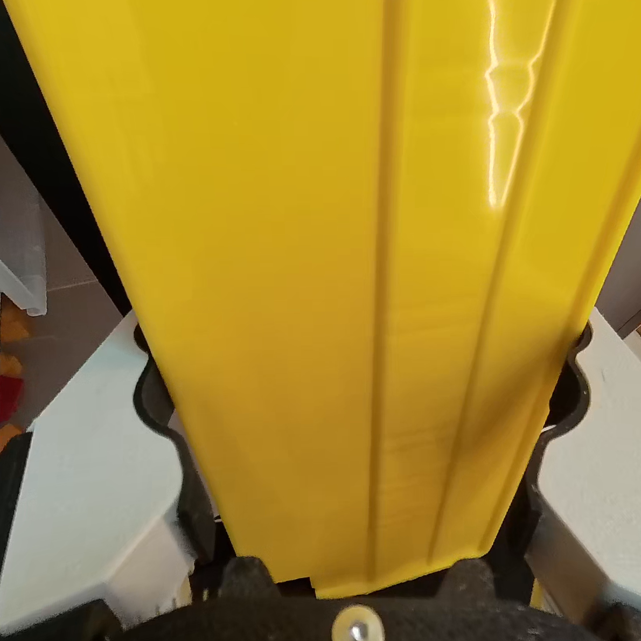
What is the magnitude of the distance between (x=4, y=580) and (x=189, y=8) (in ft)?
0.27

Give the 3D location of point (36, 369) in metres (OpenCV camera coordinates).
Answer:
(-0.819, 0.150, 1.374)

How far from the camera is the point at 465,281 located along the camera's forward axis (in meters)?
0.09

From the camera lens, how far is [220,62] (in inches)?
2.64

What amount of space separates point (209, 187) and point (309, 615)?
0.215 ft

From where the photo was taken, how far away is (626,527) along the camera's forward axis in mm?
60

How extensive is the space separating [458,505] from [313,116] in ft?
0.43

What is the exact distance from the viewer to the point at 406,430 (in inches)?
4.61

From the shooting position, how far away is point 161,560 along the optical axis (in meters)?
0.07

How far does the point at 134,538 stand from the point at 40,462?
0.089 ft

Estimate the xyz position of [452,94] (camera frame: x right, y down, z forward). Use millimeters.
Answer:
(22, -37, 71)

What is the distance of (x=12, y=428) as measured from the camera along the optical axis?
54.3 cm

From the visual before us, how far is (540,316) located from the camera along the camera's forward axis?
0.10 metres

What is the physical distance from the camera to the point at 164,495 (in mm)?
72

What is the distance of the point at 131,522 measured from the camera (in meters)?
0.07

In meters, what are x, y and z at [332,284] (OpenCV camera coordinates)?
(0.003, -0.007, 0.089)
